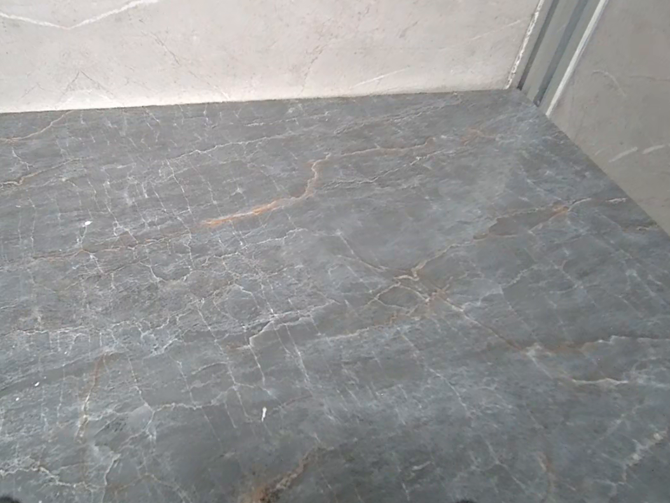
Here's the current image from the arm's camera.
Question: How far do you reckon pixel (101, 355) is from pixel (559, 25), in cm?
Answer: Best guess: 46.8 cm.

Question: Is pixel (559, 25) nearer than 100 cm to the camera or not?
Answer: Yes.

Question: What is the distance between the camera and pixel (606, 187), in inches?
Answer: The depth is 14.0 in.

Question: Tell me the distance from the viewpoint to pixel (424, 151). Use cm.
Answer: The camera is 36.7 cm from pixel (424, 151).

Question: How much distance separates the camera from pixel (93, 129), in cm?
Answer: 34.2 cm, roughly.

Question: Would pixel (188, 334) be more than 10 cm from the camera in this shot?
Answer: Yes.

